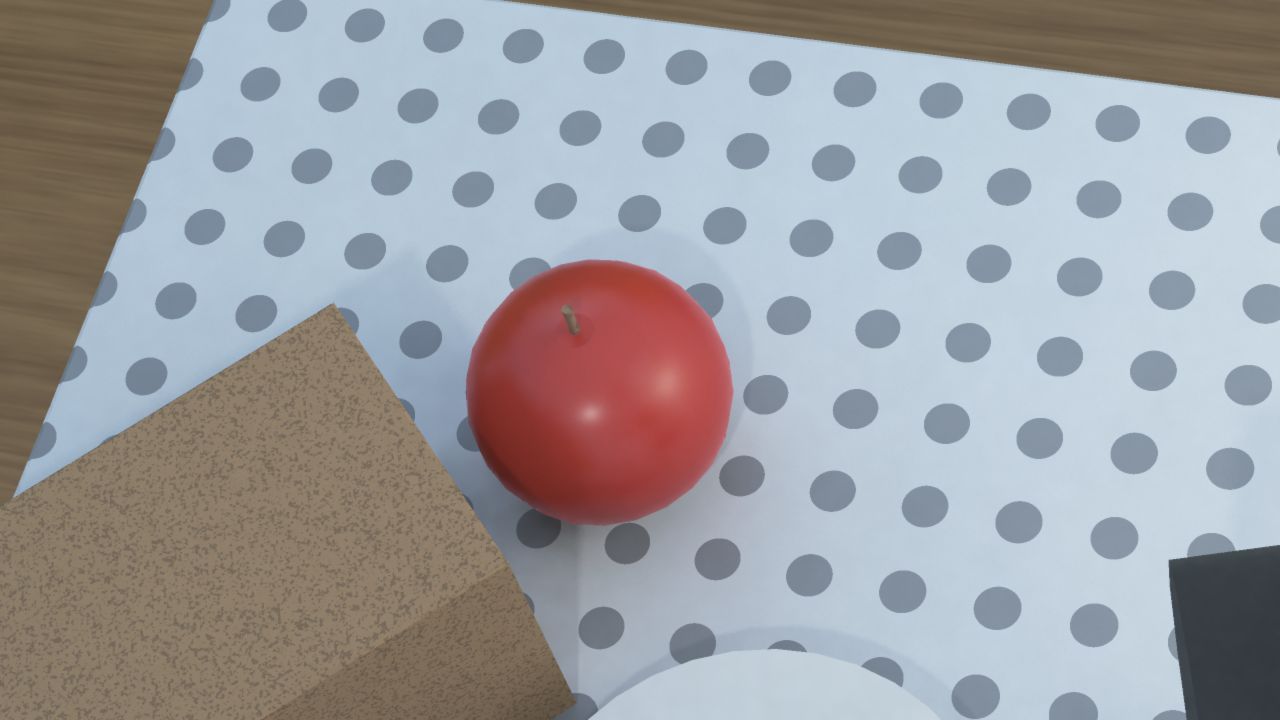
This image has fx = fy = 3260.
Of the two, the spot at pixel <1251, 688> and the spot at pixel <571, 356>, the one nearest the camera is the spot at pixel <1251, 688>.
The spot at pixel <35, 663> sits 74.4 cm from the camera.
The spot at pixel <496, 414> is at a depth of 78.9 cm.
